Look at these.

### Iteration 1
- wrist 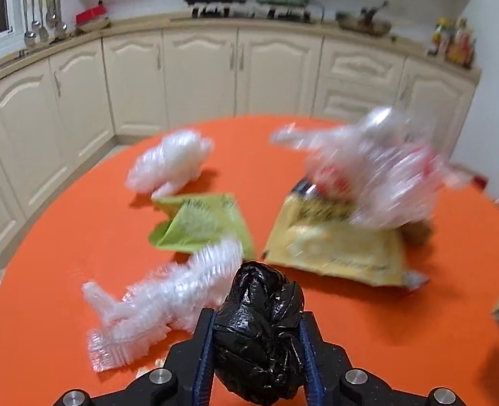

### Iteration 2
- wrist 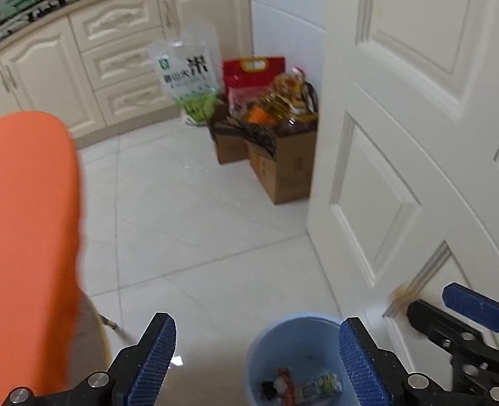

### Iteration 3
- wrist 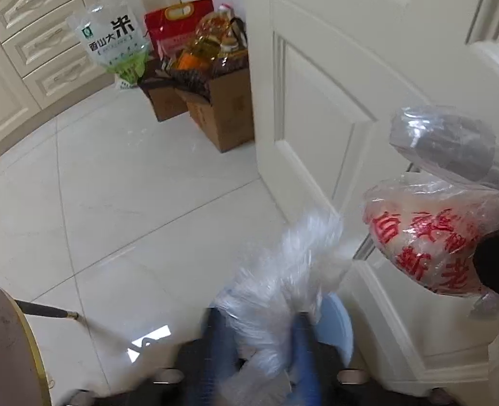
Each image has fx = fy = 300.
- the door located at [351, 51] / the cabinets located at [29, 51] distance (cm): 136.0
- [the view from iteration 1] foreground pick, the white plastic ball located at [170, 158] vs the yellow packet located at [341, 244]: yellow packet
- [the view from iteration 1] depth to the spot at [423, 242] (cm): 25.1
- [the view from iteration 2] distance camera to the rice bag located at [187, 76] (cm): 134.2
